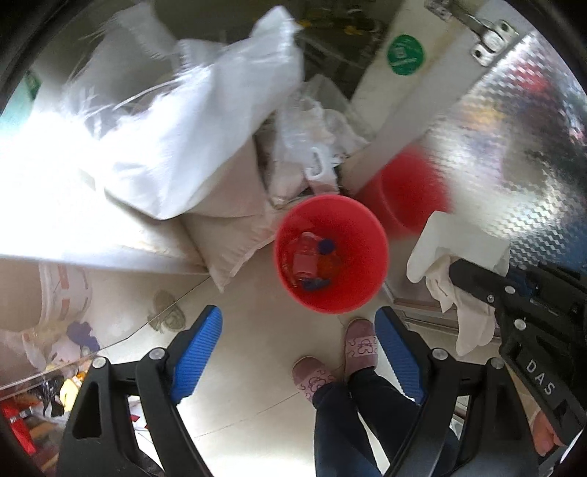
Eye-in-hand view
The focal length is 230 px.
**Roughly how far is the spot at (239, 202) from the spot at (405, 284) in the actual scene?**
Roughly 41.0 cm

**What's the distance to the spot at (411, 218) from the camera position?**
Roughly 34.3 cm

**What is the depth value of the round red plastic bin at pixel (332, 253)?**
Roughly 56.7 cm

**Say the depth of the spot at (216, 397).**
Roughly 53.6 cm

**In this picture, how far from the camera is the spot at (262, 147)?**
Roughly 33.9 cm

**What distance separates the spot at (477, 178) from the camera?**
Roughly 18.6 cm

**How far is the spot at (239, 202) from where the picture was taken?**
Roughly 38.3 cm

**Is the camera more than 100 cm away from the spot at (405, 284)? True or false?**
False

